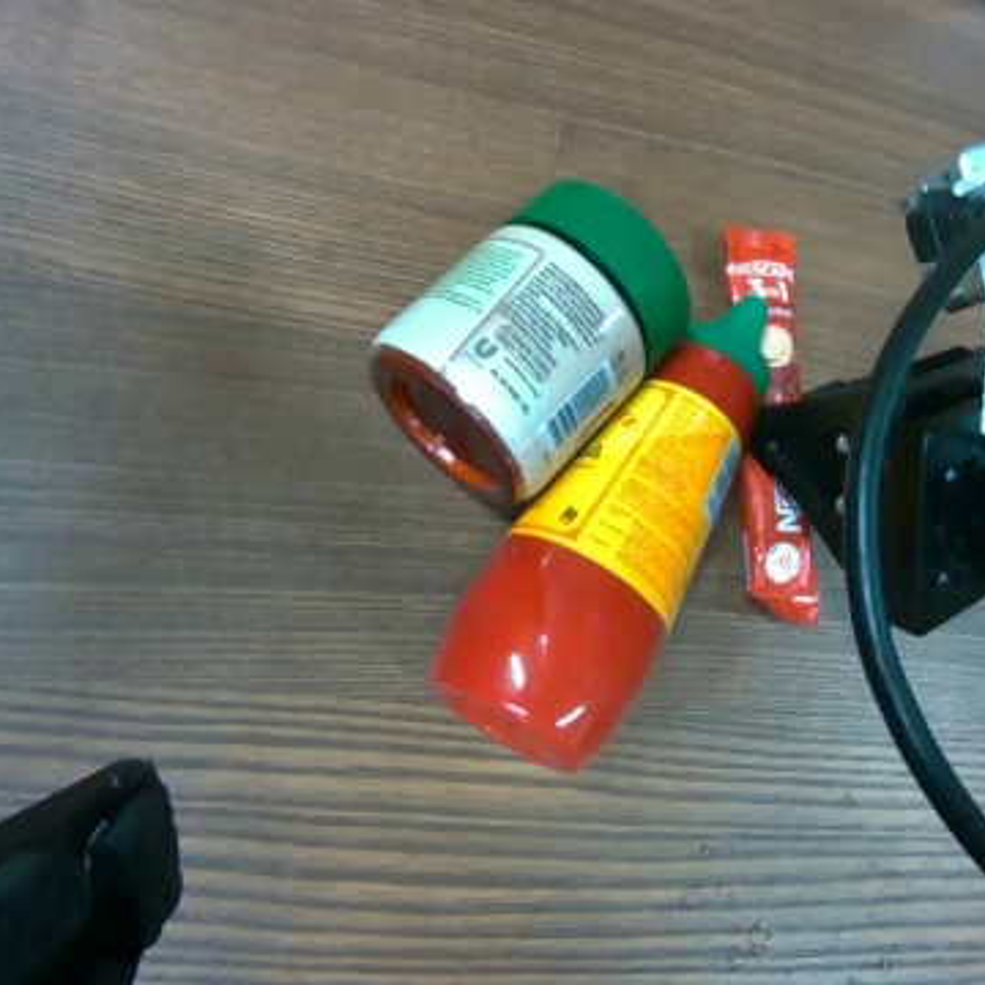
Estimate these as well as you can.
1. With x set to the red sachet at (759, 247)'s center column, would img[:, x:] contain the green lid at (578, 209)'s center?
no
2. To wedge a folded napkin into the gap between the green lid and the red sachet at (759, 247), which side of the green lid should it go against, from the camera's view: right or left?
right
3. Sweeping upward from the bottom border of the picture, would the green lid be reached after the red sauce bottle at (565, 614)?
yes
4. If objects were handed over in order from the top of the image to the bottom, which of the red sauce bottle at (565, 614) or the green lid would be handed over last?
the red sauce bottle
